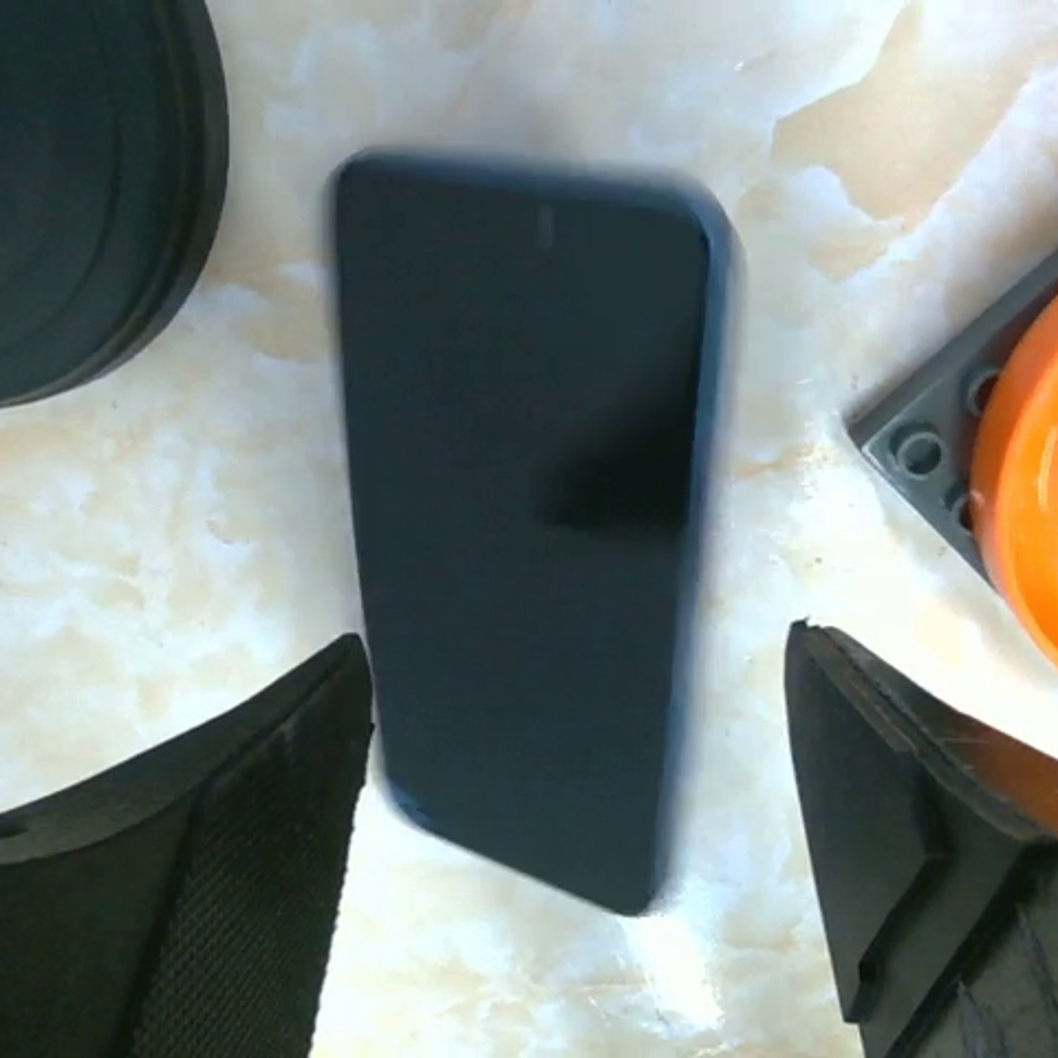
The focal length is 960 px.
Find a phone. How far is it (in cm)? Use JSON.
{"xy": [532, 276], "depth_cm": 16.7}
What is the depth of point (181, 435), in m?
0.19
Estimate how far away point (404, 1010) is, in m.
0.26
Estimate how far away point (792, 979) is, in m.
0.24
